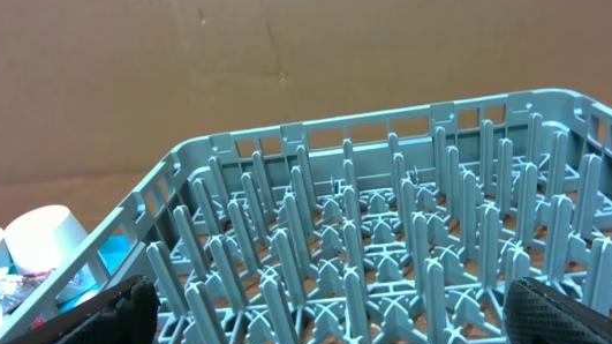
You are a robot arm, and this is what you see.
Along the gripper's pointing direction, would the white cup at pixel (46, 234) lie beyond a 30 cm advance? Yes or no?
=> No.
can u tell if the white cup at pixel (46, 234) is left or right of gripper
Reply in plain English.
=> I'd say left.
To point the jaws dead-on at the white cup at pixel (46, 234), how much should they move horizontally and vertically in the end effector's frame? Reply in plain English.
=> You'd move 28.7 cm to the left and 15.2 cm down.
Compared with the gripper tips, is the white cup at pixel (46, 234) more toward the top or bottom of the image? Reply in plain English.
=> The white cup at pixel (46, 234) is nearer the top of the image than the gripper tips.
